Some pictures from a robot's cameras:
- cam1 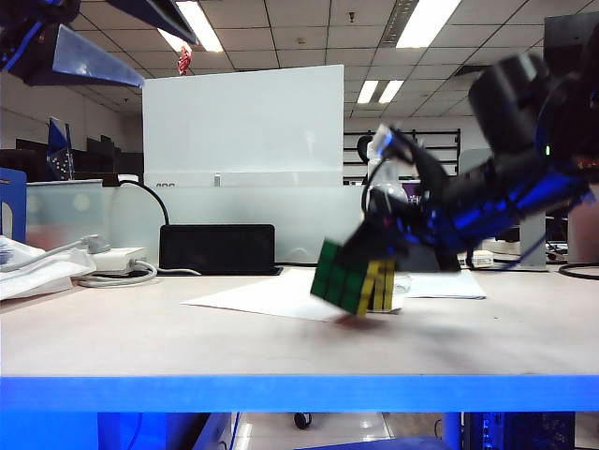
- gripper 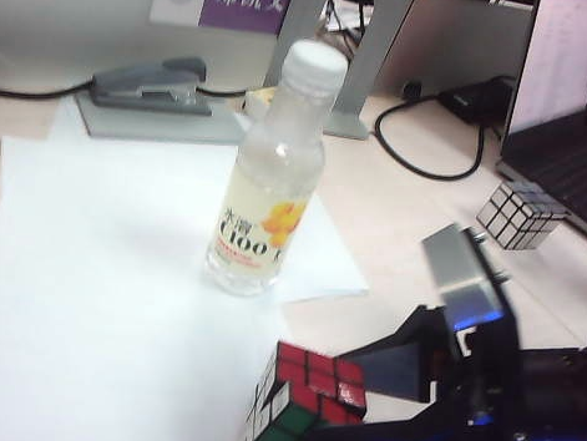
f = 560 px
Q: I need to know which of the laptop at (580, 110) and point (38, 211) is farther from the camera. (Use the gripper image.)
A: The laptop at (580, 110)
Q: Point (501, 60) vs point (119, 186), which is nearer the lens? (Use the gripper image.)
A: Point (119, 186)
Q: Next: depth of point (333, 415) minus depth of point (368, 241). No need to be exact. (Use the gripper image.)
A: -29 centimetres
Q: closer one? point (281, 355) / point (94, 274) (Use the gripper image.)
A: Point (281, 355)
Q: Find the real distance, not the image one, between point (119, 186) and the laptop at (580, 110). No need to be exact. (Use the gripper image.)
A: 84 centimetres
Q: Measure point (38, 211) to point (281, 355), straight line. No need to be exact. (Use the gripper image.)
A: 25 centimetres
